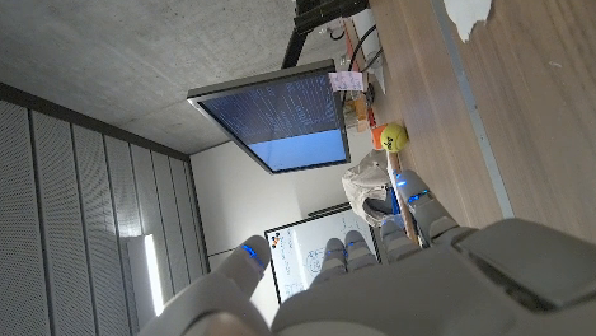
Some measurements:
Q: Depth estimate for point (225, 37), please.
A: 1.497 m
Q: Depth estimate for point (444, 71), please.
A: 0.299 m
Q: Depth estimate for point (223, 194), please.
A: 2.641 m
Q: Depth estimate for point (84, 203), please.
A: 1.572 m
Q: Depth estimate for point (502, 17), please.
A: 0.186 m
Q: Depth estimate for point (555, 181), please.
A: 0.166 m
